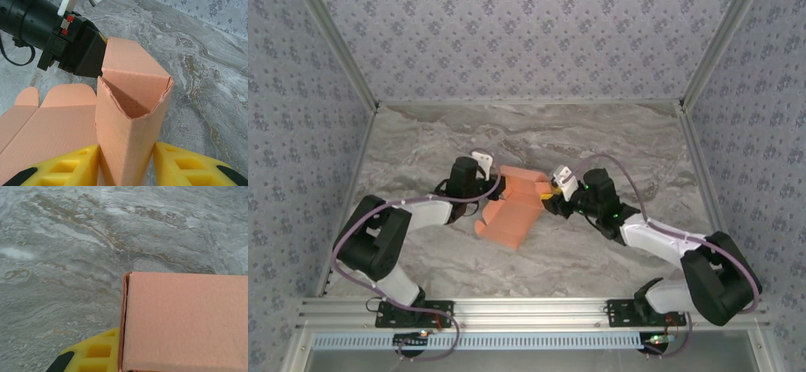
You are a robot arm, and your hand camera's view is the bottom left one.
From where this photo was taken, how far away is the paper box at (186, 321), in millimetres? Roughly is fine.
56
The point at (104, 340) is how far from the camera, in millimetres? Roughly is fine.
72
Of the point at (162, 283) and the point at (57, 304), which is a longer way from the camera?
point at (57, 304)
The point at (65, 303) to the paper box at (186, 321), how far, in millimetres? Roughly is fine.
132
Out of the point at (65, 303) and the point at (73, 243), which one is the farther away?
point at (73, 243)
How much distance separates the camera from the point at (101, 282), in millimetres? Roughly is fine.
182
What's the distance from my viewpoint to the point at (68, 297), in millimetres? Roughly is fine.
160
